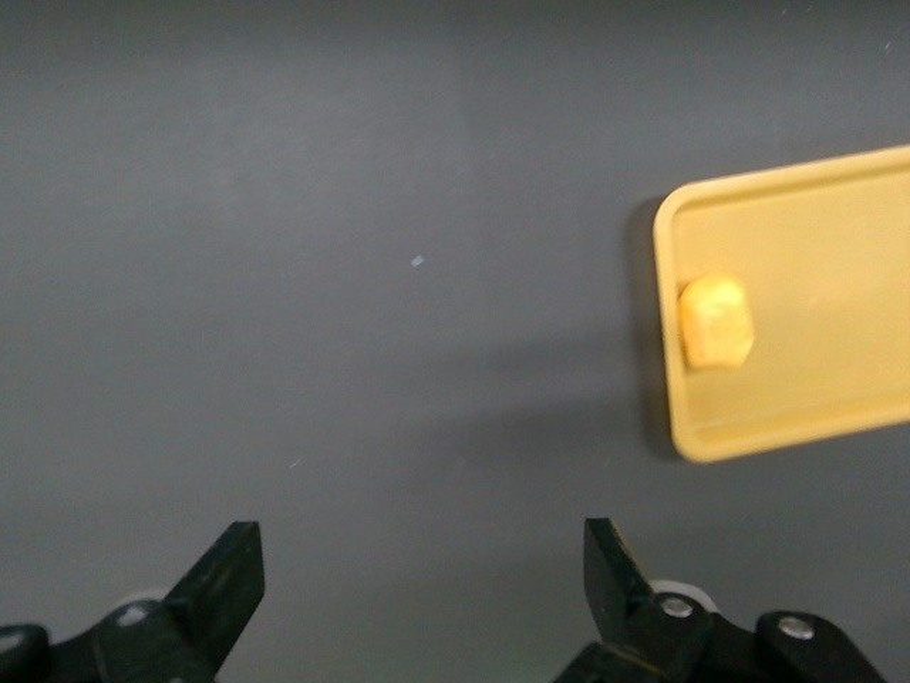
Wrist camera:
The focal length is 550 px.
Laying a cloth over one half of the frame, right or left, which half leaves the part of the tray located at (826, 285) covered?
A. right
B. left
A. right
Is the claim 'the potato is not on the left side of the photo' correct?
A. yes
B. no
A. yes
